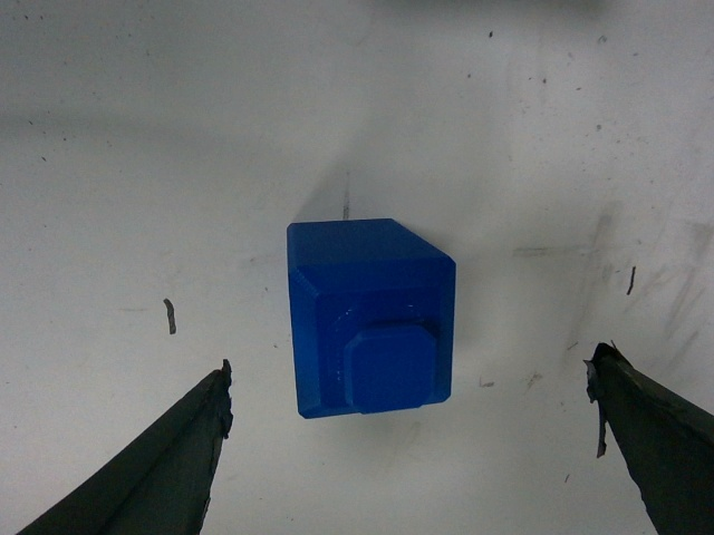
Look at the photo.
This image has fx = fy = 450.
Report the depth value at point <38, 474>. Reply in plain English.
It's 180 millimetres away.
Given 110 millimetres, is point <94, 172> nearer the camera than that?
No.
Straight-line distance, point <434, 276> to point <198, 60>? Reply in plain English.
About 108 millimetres apart.
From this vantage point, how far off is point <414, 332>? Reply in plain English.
Looks like 115 millimetres.
